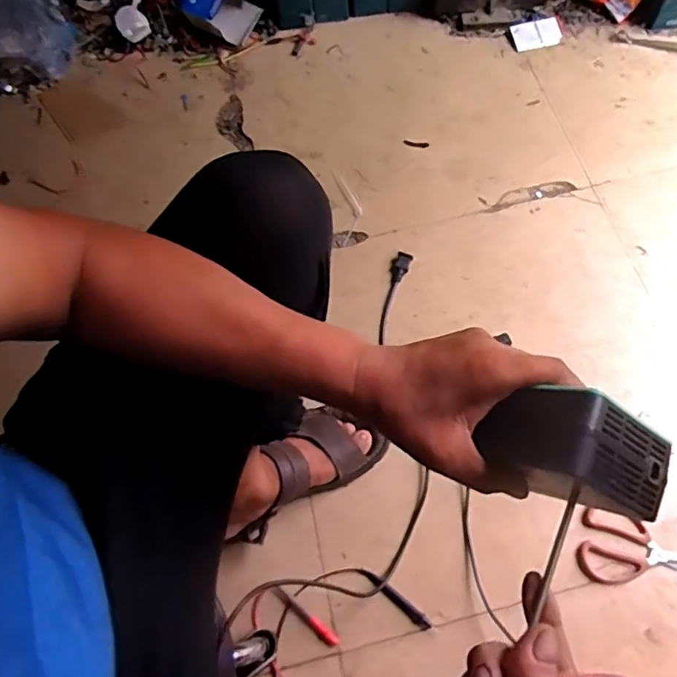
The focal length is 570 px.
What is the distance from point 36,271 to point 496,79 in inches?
41.18

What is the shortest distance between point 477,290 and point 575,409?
62.8 cm

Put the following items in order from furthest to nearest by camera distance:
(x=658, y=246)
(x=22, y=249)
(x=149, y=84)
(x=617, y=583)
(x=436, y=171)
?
1. (x=149, y=84)
2. (x=436, y=171)
3. (x=658, y=246)
4. (x=617, y=583)
5. (x=22, y=249)

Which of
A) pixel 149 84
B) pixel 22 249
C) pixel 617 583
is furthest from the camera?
pixel 149 84

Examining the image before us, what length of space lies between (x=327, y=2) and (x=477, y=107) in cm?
38.6

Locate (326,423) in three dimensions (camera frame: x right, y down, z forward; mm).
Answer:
(-16, 117, 816)

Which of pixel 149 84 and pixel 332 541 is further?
pixel 149 84

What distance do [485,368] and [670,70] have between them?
109.9 centimetres

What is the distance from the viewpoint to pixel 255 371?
15.78 inches

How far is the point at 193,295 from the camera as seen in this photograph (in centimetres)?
39.6

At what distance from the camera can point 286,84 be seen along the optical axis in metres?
1.130

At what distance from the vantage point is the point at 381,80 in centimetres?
113.1

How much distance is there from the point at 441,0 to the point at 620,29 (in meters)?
0.385

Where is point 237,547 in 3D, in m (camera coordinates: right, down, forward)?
(-0.138, 0.287, 0.821)

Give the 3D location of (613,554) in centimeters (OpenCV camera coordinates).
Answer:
(37.1, 28.9, 77.4)

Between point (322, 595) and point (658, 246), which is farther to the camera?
point (658, 246)

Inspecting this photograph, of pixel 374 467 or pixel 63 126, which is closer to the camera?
pixel 374 467

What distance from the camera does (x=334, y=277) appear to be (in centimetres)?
96.3

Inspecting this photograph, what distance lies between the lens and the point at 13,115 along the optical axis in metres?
1.193

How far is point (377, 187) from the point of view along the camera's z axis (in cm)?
105.2

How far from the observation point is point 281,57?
1170 millimetres

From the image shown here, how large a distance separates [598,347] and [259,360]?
660mm

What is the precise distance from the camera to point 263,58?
1166mm
